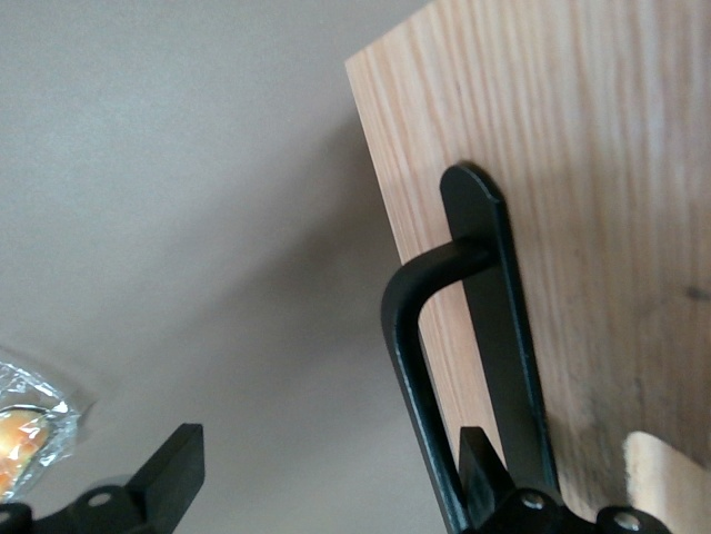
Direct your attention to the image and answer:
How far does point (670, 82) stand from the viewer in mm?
72

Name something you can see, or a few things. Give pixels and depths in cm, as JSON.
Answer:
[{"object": "thin black U-shaped handle", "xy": [412, 334], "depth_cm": 13.0}]

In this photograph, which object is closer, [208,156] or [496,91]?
[496,91]

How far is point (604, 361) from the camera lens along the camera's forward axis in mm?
107

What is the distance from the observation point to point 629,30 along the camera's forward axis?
0.245 ft

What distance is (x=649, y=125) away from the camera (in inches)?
3.03

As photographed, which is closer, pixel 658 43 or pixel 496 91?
pixel 658 43

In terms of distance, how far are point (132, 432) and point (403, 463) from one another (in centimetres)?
25.6

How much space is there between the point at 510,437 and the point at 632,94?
12.4 cm

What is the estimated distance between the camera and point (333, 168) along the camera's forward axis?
34.1 centimetres

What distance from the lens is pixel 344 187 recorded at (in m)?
0.35

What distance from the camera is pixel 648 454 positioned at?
0.346ft

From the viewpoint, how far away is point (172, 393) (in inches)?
13.80

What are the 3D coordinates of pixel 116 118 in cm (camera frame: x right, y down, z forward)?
(-16.4, -10.4, 28.9)

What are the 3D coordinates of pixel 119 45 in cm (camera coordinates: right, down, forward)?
(-15.5, -14.8, 27.8)

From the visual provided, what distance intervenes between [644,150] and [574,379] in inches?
2.62

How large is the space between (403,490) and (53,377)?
0.34 metres

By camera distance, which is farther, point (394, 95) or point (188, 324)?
point (188, 324)
